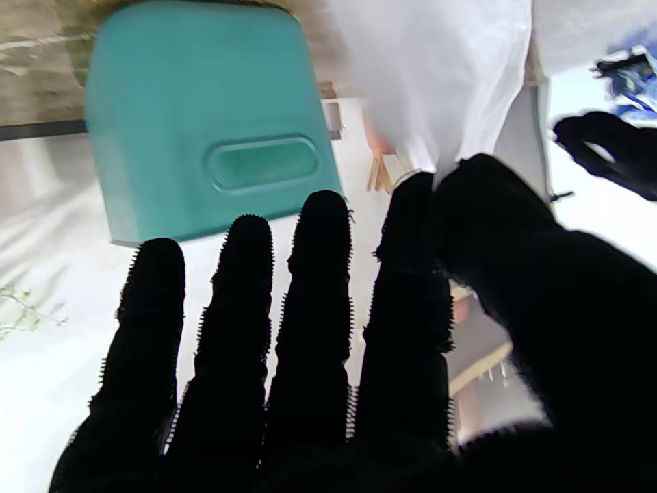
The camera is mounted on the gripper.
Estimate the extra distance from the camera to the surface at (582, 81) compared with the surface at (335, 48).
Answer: 67.4 centimetres
